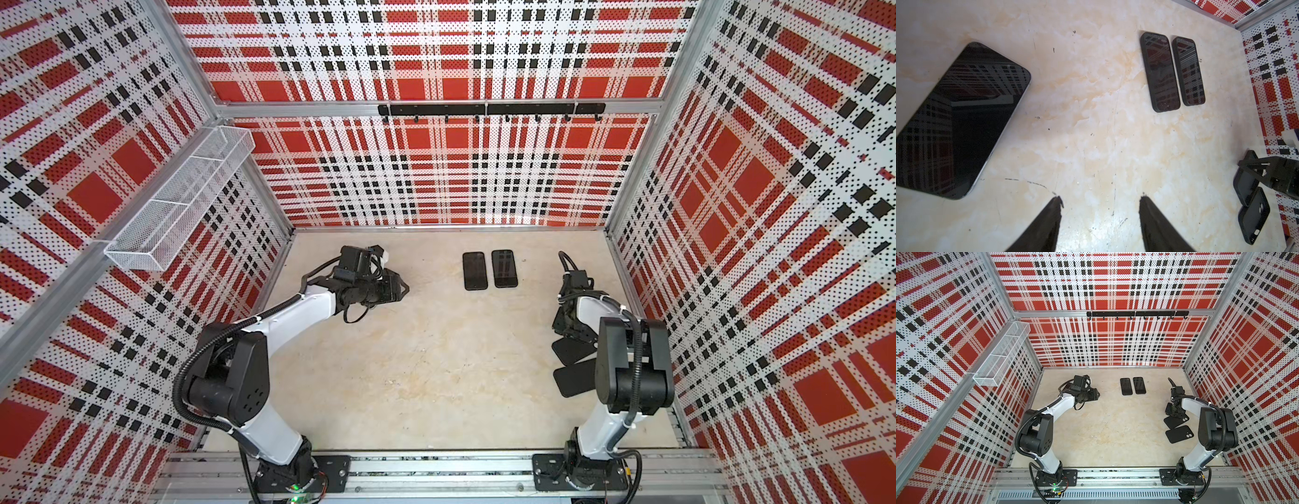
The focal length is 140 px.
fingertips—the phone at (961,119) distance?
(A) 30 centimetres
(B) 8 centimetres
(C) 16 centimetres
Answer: (C) 16 centimetres
